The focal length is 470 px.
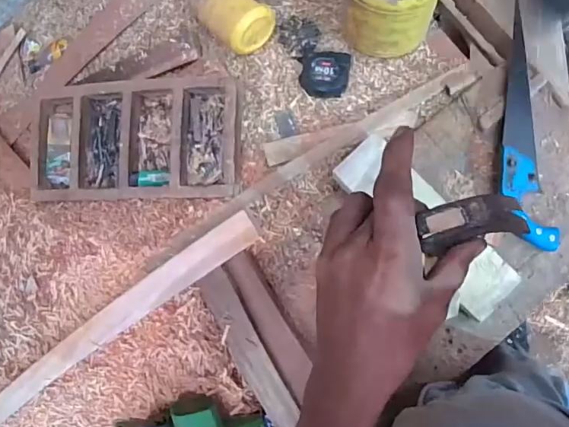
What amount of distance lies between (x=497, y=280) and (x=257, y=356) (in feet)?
1.20

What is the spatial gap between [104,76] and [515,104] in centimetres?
70.9

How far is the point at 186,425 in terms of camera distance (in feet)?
2.00

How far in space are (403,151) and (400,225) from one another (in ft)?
0.18

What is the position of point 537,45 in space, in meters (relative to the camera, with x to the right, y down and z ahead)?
(0.574, -0.406, 0.929)

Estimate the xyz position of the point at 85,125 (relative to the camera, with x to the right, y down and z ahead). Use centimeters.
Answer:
(-33.4, -13.4, 70.5)

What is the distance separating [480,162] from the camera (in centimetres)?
69.8

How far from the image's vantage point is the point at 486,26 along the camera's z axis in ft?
2.48

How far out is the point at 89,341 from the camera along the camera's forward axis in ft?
2.15

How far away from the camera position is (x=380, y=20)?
0.66 metres

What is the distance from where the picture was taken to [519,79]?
26.97 inches

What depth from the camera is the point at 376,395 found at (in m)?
0.28

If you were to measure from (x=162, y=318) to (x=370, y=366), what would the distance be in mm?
490

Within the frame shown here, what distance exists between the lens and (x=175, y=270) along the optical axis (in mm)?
637

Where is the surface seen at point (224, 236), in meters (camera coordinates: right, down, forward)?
(-0.082, 0.031, 0.631)

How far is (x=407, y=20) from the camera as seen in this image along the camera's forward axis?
2.105 feet
